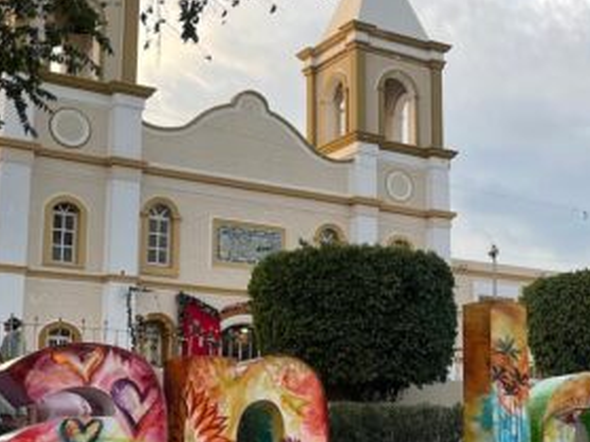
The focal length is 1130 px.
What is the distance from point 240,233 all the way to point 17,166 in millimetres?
5823

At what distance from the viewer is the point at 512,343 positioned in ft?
20.8

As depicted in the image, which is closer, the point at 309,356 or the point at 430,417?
the point at 430,417

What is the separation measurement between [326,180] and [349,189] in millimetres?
708

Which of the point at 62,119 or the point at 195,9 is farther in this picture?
the point at 62,119

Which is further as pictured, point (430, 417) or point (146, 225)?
point (146, 225)

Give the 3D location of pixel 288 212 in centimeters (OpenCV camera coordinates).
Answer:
(-14, -22, 3071)

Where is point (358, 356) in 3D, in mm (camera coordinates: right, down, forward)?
(868, 1855, 15535)

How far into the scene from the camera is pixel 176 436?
5519mm

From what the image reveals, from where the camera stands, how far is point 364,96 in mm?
32470

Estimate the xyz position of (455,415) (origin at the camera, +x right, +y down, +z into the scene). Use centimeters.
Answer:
(169, 207, 1187)

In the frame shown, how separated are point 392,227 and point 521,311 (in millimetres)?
25950

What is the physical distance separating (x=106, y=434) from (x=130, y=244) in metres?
22.6

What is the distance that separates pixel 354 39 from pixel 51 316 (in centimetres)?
1182

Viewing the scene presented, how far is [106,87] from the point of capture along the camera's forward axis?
92.8 feet

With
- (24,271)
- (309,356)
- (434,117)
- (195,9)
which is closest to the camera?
(195,9)

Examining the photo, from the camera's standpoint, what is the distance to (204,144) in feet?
98.0

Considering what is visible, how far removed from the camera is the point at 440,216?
107 feet

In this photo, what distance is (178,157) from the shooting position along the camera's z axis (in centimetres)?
2946

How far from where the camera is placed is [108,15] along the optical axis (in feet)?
94.4

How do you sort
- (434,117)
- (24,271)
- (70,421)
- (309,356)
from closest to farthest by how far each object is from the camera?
(70,421), (309,356), (24,271), (434,117)

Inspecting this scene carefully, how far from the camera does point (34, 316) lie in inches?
1039

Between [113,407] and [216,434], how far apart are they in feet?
1.76
